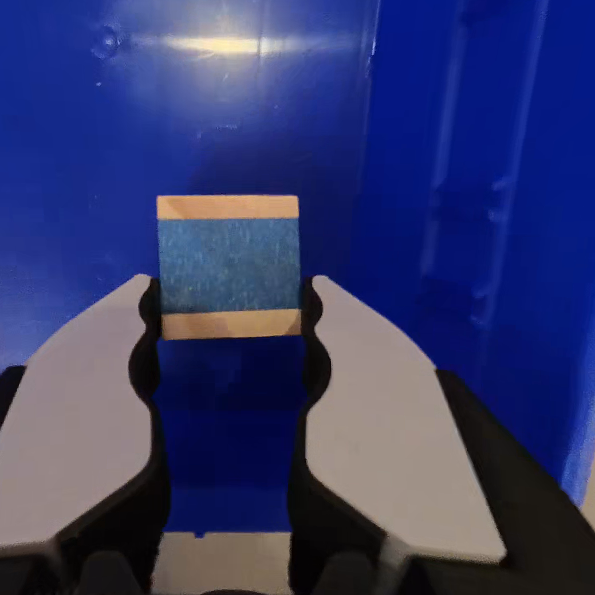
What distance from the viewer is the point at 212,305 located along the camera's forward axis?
121 mm

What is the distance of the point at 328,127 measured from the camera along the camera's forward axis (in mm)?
172

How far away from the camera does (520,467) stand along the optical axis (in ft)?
0.254

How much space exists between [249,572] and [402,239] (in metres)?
0.160

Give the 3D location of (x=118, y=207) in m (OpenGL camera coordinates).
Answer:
(-0.066, 0.033, -0.160)

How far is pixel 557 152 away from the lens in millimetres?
97

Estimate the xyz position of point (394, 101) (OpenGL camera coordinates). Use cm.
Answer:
(2.9, 6.3, -15.7)

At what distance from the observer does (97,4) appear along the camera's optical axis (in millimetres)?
148

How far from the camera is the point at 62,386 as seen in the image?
0.081 metres

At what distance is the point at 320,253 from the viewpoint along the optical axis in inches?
7.09

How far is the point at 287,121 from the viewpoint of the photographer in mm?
168

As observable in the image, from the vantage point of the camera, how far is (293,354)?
0.183 m

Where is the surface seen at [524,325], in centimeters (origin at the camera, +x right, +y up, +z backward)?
(4.5, -0.6, -10.2)
